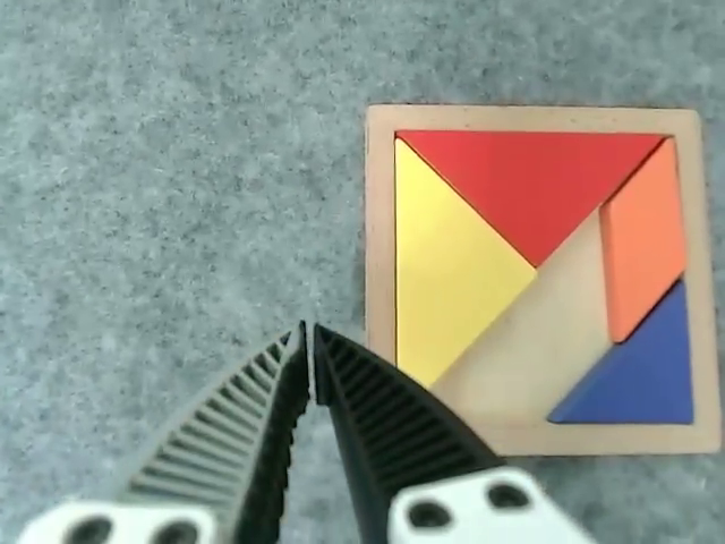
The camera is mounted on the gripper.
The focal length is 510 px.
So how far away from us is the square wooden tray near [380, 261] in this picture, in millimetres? 176 mm.
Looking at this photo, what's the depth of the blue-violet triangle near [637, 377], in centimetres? 17.5 cm.
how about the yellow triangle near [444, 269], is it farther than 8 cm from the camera Yep.
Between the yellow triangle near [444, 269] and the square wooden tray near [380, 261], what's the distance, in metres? 0.022 m.
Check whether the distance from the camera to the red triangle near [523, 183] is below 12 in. Yep.
